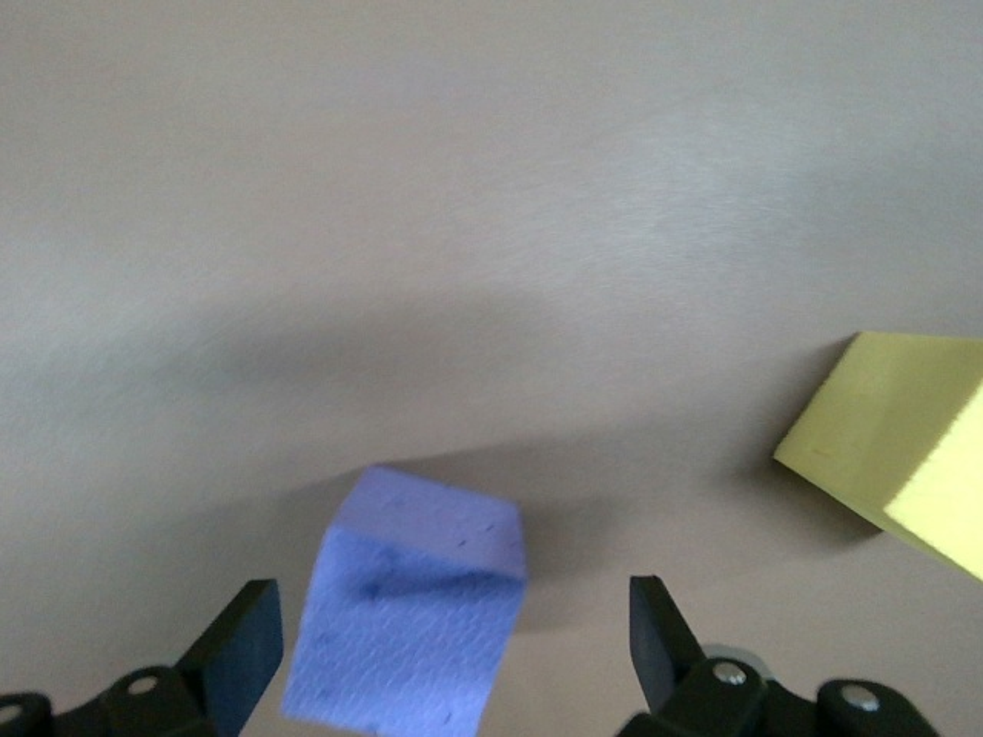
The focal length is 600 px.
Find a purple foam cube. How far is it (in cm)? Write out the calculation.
Position in the image: (407, 621)
Edge pixels: (309, 584), (509, 637)
Span in the image = √((509 - 309)² + (637 - 584)²) = 207 px
Physical span ≈ 5.9 cm
Depth = focal length × physical span / span in the image = 600 × 5.9 / 207 = 17.1 cm
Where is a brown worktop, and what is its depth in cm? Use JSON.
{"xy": [461, 200], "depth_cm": 21.4}
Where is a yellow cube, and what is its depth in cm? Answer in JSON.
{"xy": [899, 459], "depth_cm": 17.1}
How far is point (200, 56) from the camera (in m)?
0.206
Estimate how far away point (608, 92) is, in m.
0.210
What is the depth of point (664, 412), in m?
0.226
